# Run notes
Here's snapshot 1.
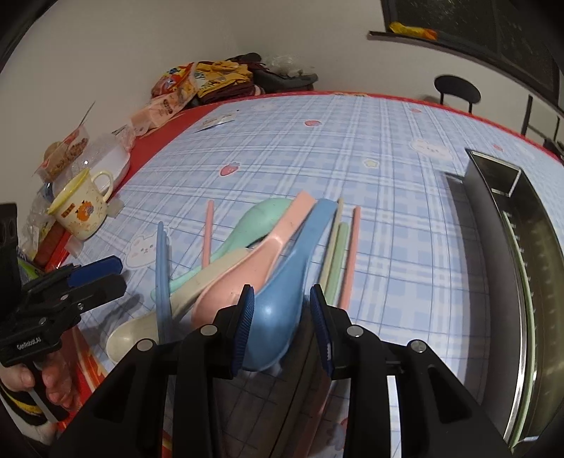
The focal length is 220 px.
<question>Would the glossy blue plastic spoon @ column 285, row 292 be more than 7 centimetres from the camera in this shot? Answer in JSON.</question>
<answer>{"value": true}</answer>
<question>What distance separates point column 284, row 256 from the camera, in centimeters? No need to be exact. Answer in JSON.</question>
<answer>{"value_cm": 16}</answer>
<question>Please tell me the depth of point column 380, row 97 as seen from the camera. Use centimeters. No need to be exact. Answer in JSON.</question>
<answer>{"value_cm": 38}</answer>
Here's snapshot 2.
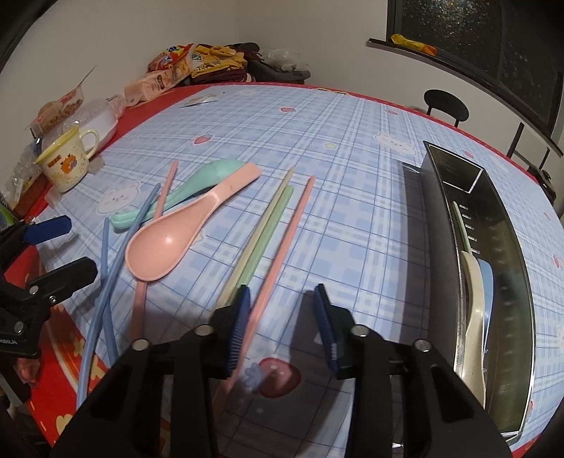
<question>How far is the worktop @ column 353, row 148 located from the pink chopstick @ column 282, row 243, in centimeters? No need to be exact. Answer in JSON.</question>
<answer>{"value_cm": 17}</answer>
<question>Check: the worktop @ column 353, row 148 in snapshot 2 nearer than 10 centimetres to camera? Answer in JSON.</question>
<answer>{"value": false}</answer>
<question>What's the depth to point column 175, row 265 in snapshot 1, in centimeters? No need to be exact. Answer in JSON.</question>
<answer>{"value_cm": 18}</answer>
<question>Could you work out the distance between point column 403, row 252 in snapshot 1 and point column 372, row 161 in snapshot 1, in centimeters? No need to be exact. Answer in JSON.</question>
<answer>{"value_cm": 12}</answer>
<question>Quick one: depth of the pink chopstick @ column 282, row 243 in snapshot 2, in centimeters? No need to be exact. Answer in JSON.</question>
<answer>{"value_cm": 16}</answer>
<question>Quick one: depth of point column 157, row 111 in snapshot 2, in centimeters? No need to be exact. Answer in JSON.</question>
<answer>{"value_cm": 41}</answer>
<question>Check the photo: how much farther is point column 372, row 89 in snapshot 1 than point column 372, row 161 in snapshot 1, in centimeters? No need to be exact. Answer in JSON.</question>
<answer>{"value_cm": 68}</answer>
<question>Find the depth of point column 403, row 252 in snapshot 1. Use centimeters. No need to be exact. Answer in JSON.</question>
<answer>{"value_cm": 15}</answer>
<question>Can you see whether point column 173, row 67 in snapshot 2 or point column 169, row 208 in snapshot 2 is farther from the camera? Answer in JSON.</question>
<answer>{"value": "point column 173, row 67 in snapshot 2"}</answer>
